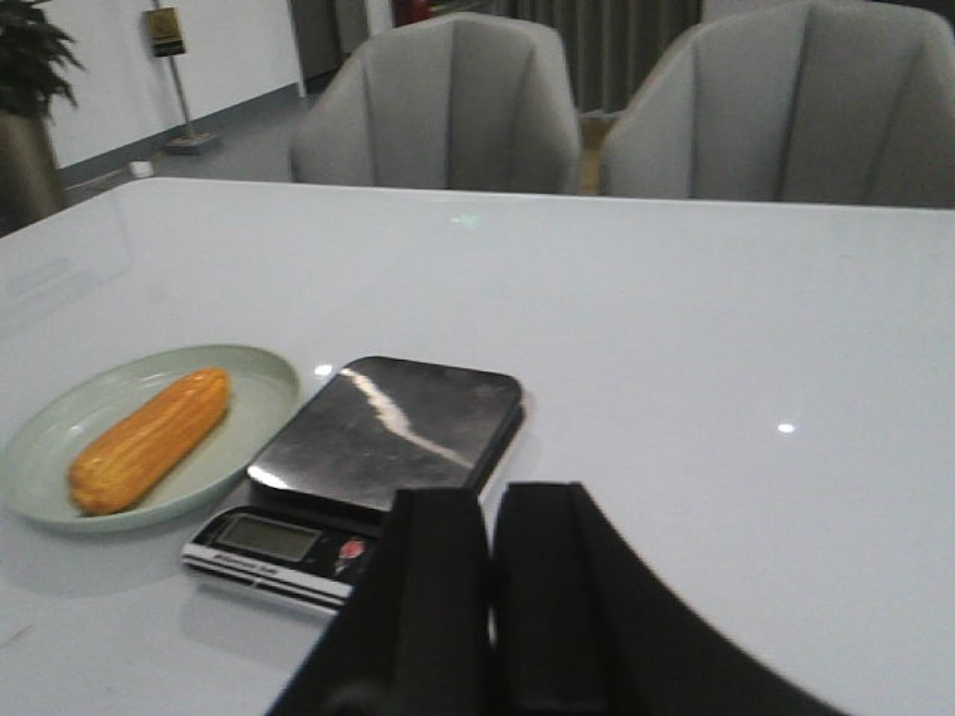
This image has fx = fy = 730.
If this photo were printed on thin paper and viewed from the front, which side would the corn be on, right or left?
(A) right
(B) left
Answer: (B) left
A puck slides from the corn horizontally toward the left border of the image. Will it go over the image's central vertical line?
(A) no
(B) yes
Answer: (A) no
